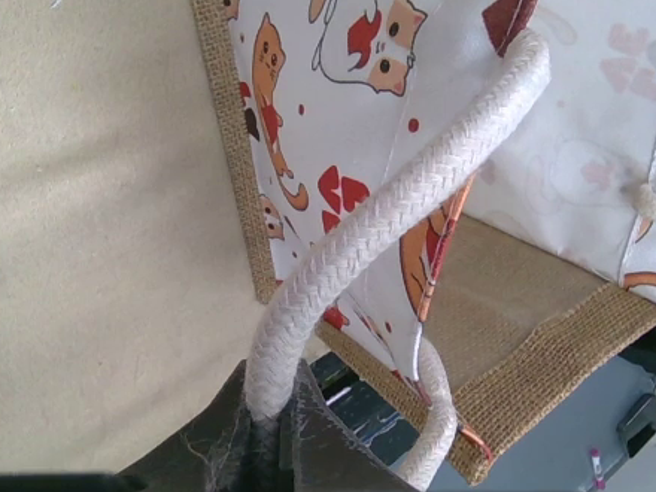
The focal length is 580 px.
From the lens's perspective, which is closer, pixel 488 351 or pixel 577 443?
pixel 488 351

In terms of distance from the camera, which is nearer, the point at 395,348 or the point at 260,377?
the point at 260,377

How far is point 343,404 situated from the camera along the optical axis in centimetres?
40.2

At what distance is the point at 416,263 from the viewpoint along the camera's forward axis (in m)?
0.154

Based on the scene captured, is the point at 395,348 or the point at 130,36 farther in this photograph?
the point at 130,36

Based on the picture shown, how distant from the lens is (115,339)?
27.0 centimetres

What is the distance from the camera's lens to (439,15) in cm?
13.8

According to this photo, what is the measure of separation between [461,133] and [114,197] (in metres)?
0.182

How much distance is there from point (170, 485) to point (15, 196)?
0.185 meters

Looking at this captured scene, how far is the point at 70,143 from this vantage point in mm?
223

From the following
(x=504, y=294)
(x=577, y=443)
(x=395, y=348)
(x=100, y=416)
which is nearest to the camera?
(x=395, y=348)

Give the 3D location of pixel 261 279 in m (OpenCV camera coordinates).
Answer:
(-0.035, 0.018, 0.307)

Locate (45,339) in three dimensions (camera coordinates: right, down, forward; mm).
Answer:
(-124, 41, 248)

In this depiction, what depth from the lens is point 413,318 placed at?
0.163 metres

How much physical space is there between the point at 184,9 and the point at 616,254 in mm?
209

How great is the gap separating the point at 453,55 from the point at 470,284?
0.152 m

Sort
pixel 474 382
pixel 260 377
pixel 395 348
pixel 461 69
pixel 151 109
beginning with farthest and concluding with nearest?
pixel 151 109 > pixel 474 382 > pixel 395 348 > pixel 461 69 > pixel 260 377

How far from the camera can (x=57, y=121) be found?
0.712 feet

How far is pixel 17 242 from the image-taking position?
22.5cm

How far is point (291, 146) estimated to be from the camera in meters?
0.216

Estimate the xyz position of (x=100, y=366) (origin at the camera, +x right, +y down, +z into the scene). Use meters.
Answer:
(-0.109, 0.057, 0.271)

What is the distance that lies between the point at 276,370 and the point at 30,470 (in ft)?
0.759

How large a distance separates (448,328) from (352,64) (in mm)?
122
